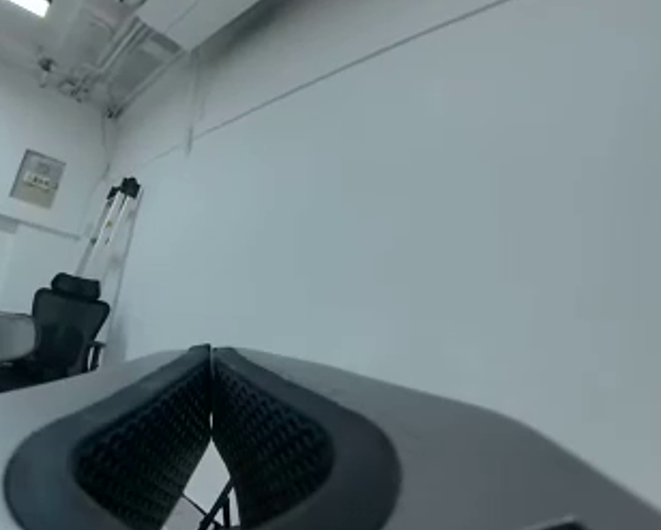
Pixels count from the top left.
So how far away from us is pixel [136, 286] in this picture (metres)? Close to 2.041 metres.
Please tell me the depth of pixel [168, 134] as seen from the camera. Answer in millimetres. The depth is 2186 millimetres.
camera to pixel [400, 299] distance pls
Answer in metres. About 1.095 metres from the camera.
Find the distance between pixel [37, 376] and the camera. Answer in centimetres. Approximately 139.0 centimetres.
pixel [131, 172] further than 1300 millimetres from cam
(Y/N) Y
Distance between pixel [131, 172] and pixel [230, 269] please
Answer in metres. 1.784 metres
